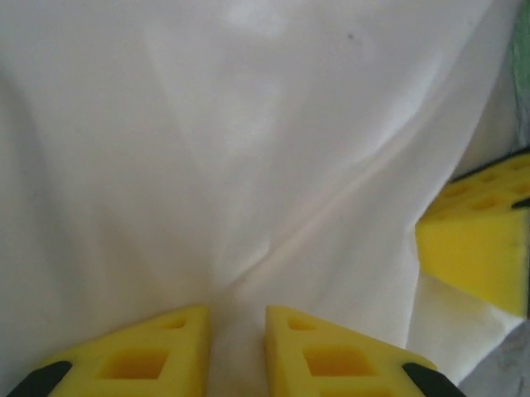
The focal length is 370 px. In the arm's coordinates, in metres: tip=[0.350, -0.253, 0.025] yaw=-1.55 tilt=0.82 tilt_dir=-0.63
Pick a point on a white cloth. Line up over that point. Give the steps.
White cloth: pixel (160, 134)
Where the gripper would land: (233, 326)
Offset right in the picture ≈ -0.022 m
Offset up in the picture ≈ 0.045 m
Picture right, in the arm's axes = (cos(yaw), sin(yaw)) = (cos(-1.55), sin(-1.55)) = (0.021, -1.000)
Picture up, in the arm's axes = (-sin(yaw), cos(yaw)) = (1.000, 0.021)
Move = offset right × picture right + offset up × picture up = -0.022 × (0.021, -1.000) + 0.045 × (1.000, 0.021) = (0.045, 0.023) m
Goal = tip + move = (0.350, -0.253) + (0.045, 0.023) = (0.395, -0.230) m
Length of the move = √(0.045² + 0.023²) = 0.051 m
Already lined up (within 0.02 m)? 0.051 ≥ 0.02, so no
